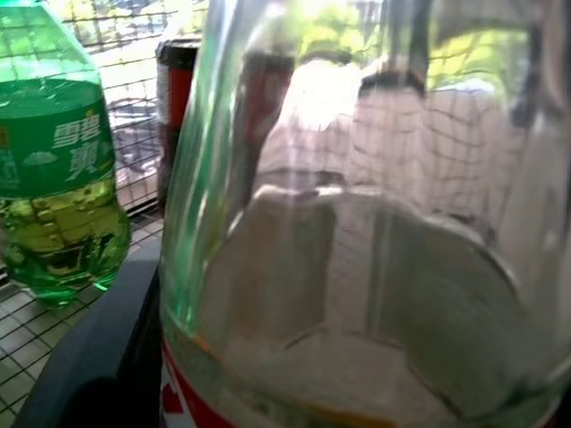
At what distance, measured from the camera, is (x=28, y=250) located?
203 mm

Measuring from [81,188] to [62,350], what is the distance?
14.9 cm

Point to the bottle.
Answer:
(380, 224)

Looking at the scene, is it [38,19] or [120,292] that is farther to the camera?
[38,19]

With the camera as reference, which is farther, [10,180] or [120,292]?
[10,180]

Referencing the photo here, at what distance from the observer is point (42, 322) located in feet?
0.733

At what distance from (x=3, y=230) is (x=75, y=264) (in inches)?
1.38

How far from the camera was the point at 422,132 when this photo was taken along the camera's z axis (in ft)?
0.216

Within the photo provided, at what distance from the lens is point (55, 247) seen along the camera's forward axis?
204 mm

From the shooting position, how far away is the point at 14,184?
18.2 cm

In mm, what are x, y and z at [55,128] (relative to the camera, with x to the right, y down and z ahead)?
(-94, -35, 178)

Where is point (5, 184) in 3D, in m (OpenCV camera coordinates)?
(-0.118, -0.013, 0.182)

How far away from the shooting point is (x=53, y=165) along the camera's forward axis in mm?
183

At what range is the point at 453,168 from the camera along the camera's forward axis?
0.217ft

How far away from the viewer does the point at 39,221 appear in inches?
7.69

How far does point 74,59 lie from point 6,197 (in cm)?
6.6
